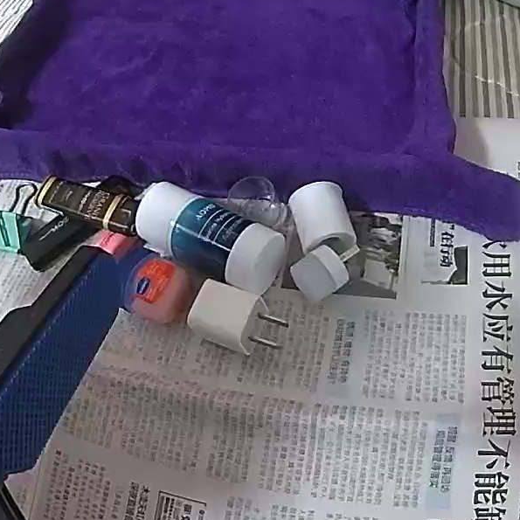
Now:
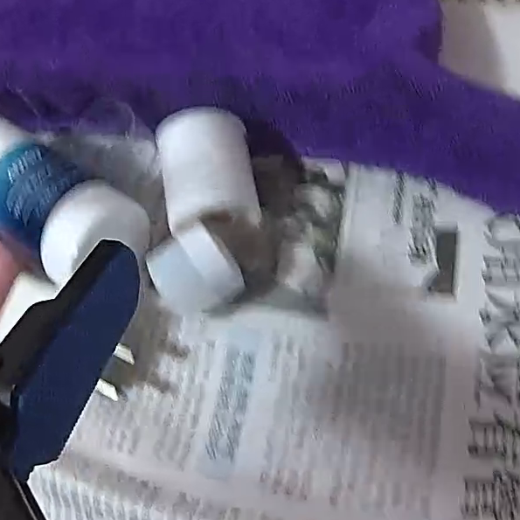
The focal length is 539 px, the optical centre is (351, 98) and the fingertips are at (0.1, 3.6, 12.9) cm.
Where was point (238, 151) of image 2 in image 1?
[342, 207]
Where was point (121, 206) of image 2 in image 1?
[277, 237]
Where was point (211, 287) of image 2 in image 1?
[333, 283]
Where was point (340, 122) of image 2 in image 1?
[400, 192]
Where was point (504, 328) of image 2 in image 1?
[496, 300]
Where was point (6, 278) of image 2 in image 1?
[184, 288]
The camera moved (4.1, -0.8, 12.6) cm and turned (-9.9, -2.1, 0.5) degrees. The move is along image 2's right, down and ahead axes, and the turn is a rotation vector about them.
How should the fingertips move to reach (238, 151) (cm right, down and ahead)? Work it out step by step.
Match in image 1: (342, 207)
Lens distortion: small
Corrected for the turn = (342, 207) rotated by (9.9, 2.1, -0.5) degrees = (362, 112)
Shift in x = 362 - 238 = 124 px
Pixels from centre = 362 - 351 = 11 px
Depth = (focal length * move right - pixels from centre * move ahead) / shift = (539 * 4.1 - 11 * 12.6) / 124 = (2209.9 - 138.6) / 124 = 2071.3 / 124 = 16.7 cm
Right of the camera = (x - centre x) * depth / focal length = (238 - 351) * 16.7 / 539 = -3.5 cm
Down from the camera = (y - centre y) * depth / focal length = (151 - 98) * 16.7 / 539 = 1.6 cm
Offset = (right, down, depth) - fingertips = (-3.5, 1.6, 16.7) - (0.1, 3.6, 12.9) = (-3.6, -2.0, 3.8) cm
Would closing now pinch that exact spot? no
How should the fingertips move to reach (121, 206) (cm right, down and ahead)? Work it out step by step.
Match in image 1: (277, 237)
Lens distortion: too large to triangulate
Estimated depth: about 14.5 cm
Right of the camera: about -6.7 cm
Down from the camera: about 3.2 cm
Offset = (right, down, depth) - fingertips = (-6.7, 3.2, 14.5) - (0.1, 3.6, 12.9) = (-6.8, -0.4, 1.6) cm
Would closing now pinch that exact spot? no
